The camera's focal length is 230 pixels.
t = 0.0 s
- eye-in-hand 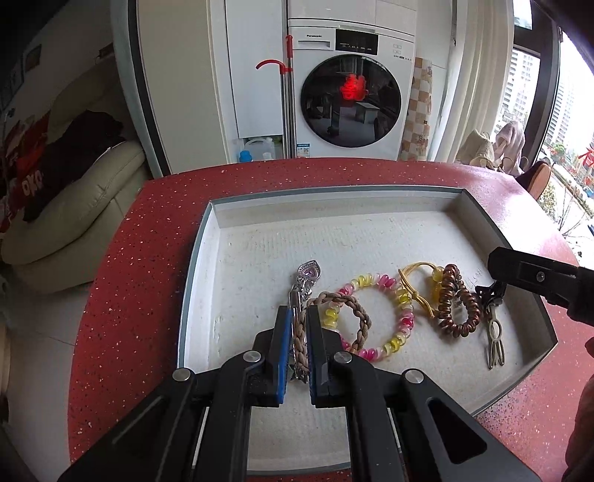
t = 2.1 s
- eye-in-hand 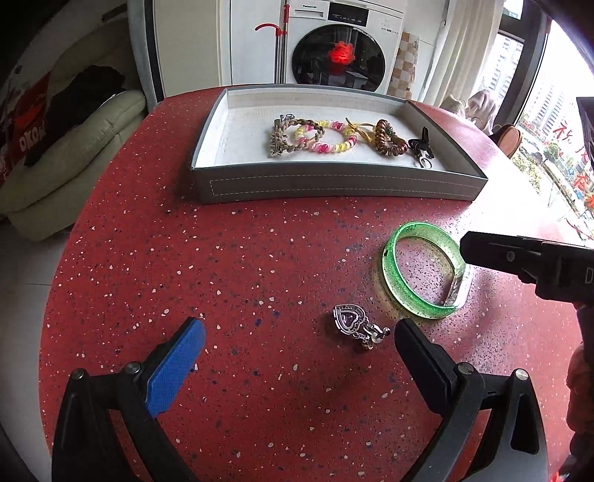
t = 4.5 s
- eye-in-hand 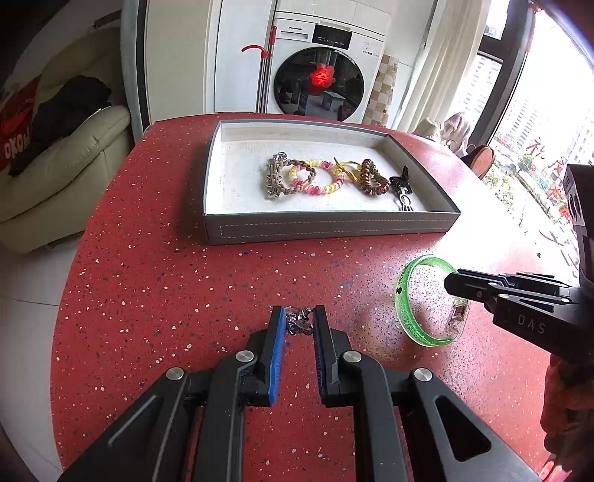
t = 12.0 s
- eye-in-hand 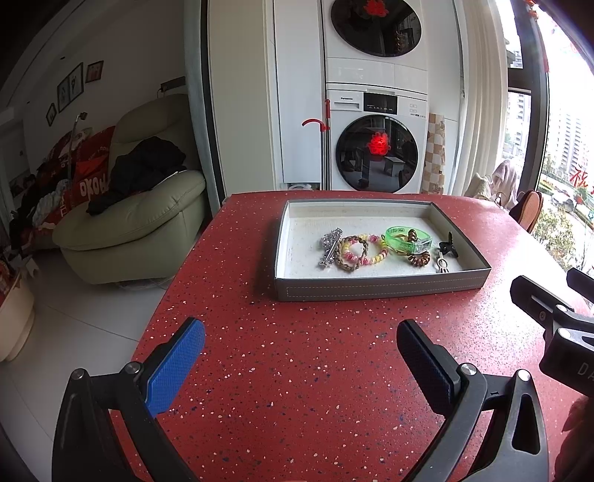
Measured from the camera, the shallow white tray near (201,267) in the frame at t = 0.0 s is 167 millimetres away.
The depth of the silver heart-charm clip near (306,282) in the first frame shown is 170 millimetres.
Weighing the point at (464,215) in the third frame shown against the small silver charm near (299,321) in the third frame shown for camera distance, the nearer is the small silver charm near (299,321) in the third frame shown.
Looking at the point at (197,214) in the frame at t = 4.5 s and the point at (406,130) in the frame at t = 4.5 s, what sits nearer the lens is the point at (197,214) in the frame at t = 4.5 s.
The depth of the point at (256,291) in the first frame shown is 177 millimetres.
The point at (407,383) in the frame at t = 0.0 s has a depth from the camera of 62 millimetres.
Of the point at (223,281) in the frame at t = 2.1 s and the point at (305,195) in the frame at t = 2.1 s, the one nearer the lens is the point at (223,281) in the frame at t = 2.1 s.
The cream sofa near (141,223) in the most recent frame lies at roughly 770 millimetres from the camera.
